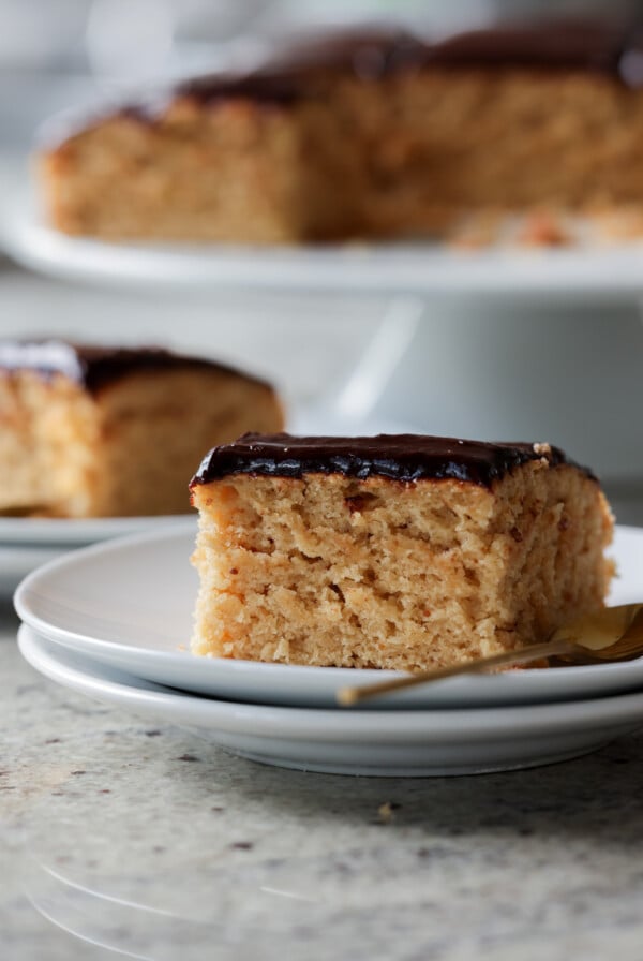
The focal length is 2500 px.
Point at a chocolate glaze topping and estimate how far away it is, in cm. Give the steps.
Position in the image: (373, 459)
Edge pixels: (206, 459), (592, 475)
Apparent size = sqrt((592 - 206)**2 + (475 - 459)**2) = 386 px
Physical size ~ 7.6 cm
Depth = focal length * physical size / apparent size = 2500 * 7.6 / 386 = 49.2 cm
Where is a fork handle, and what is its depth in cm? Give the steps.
Position in the image: (459, 669)
Edge pixels: (337, 697), (585, 650)
Apparent size = sqrt((585 - 337)**2 + (697 - 650)**2) = 252 px
Physical size ~ 4.5 cm
Depth = focal length * physical size / apparent size = 2500 * 4.5 / 252 = 44.6 cm
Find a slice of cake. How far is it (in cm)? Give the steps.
Position in the image: (393, 550)
Edge pixels: (194, 557), (609, 541)
Apparent size = sqrt((609 - 194)**2 + (557 - 541)**2) = 415 px
Physical size ~ 8.2 cm
Depth = focal length * physical size / apparent size = 2500 * 8.2 / 415 = 49.4 cm
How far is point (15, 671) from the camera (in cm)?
58.1
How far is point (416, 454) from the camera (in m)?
0.49
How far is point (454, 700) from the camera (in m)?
0.45
